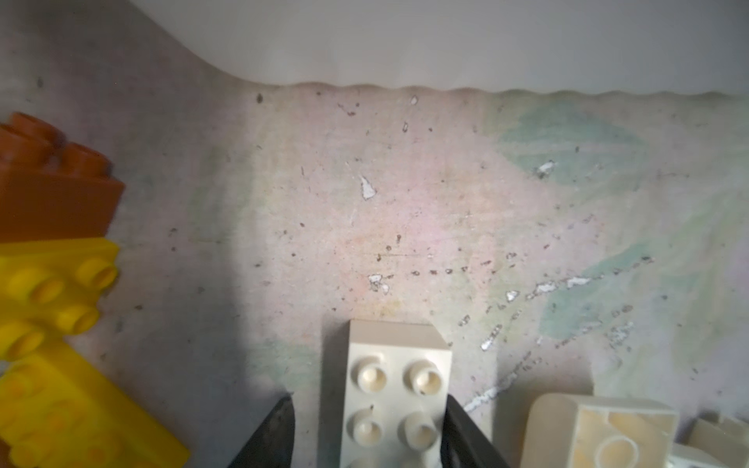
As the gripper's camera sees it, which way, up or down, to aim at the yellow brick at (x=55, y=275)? up
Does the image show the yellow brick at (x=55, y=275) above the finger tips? yes
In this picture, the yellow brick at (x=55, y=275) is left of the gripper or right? left
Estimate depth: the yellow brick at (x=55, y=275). 7.1 centimeters
